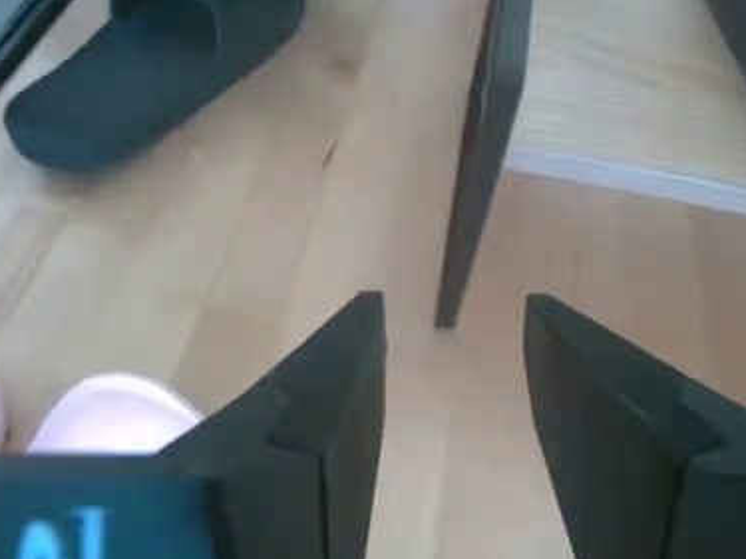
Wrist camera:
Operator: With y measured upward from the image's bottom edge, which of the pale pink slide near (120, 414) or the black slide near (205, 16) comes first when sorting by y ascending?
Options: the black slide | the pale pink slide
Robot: the pale pink slide
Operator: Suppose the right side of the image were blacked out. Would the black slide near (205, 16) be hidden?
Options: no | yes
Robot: no
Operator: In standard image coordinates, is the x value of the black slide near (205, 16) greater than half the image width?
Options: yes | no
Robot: no
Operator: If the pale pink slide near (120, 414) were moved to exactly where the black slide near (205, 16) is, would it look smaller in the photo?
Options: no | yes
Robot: yes
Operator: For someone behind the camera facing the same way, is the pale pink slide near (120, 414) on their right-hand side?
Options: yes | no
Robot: no
